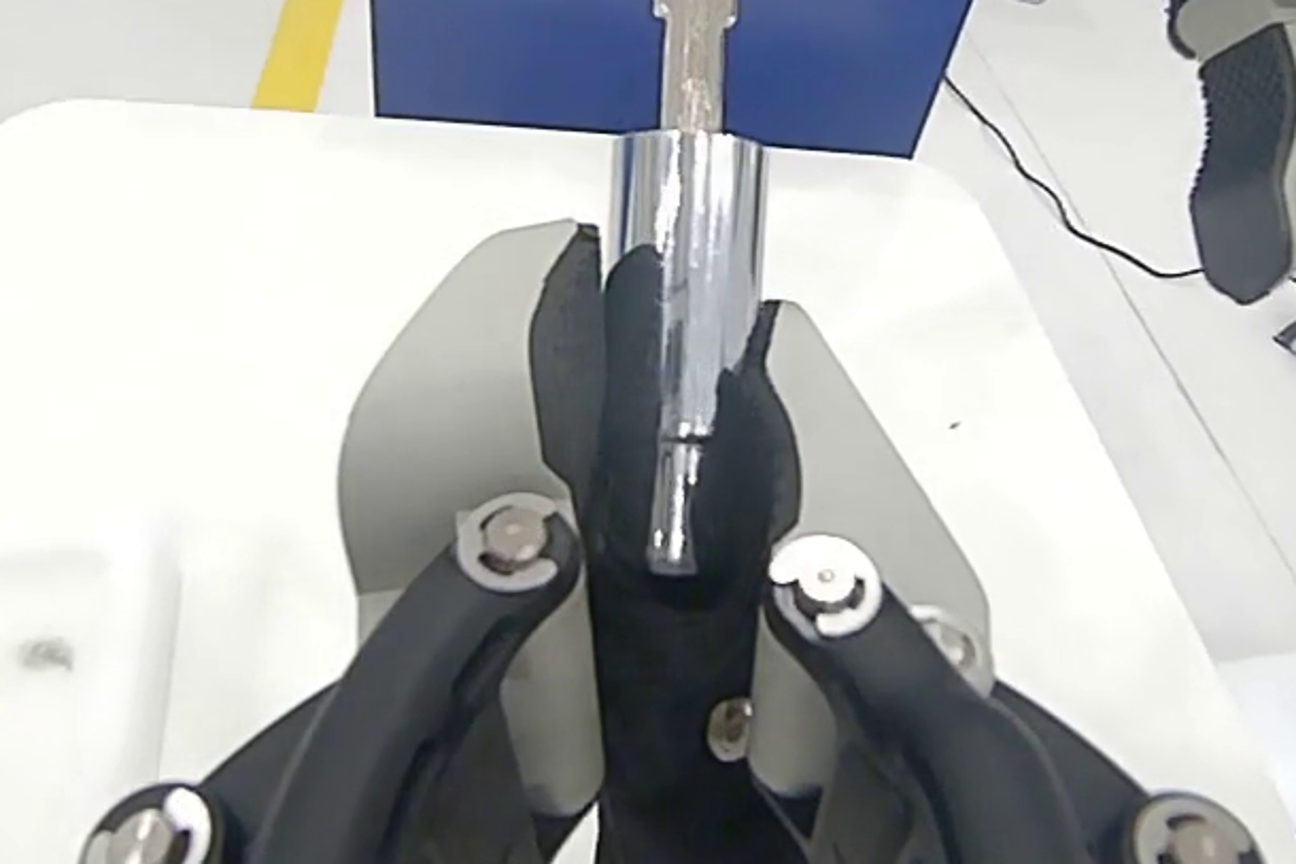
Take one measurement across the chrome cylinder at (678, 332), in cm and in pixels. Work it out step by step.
Physical span: about 5.0 cm
Endpoints: (664, 571), (691, 133)
Span in the image = sqrt((691 - 664)^2 + (571 - 133)^2) = 439 px
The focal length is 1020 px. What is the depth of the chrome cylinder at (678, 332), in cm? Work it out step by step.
Distance from the camera = focal length * physical span / span in the image = 1020 * 5.0 / 439 = 11.6 cm
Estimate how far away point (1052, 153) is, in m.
1.96
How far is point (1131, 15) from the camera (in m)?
2.44
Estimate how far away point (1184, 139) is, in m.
2.08
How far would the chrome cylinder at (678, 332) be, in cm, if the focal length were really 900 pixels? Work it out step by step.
Distance from the camera = focal length * physical span / span in the image = 900 * 5.0 / 439 = 10.3 cm
